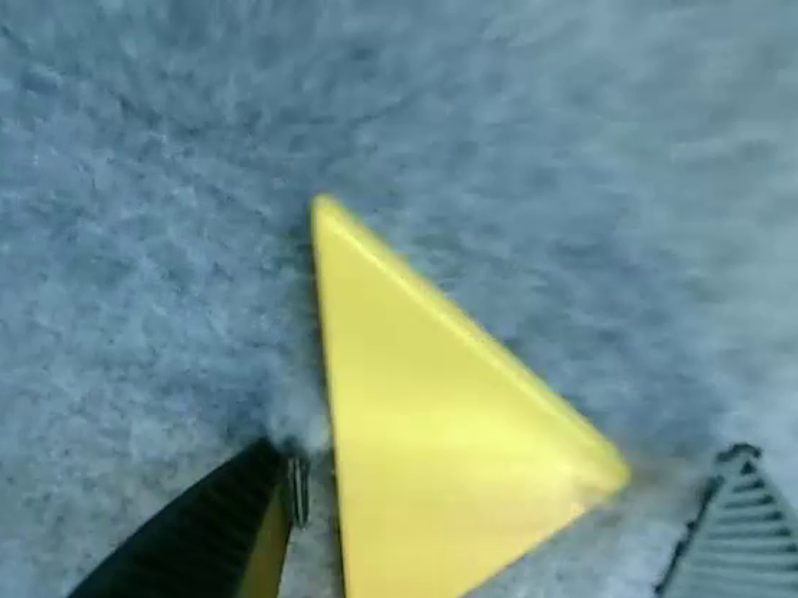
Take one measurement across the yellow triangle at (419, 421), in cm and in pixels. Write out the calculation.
Real span ≈ 3.9 cm
Edge pixels: (333, 430), (571, 408)
Span in the image = sqrt((571 - 333)^2 + (430 - 408)^2) = 239 px
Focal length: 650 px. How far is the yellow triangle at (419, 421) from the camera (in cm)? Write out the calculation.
Distance from the camera = focal length * real span / span in the image = 650 * 3.9 / 239 = 10.6 cm
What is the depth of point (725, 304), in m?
0.10
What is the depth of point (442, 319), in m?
0.10
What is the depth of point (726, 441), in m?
0.11
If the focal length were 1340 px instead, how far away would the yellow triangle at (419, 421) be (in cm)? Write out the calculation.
Distance from the camera = focal length * real span / span in the image = 1340 * 3.9 / 239 = 21.9 cm
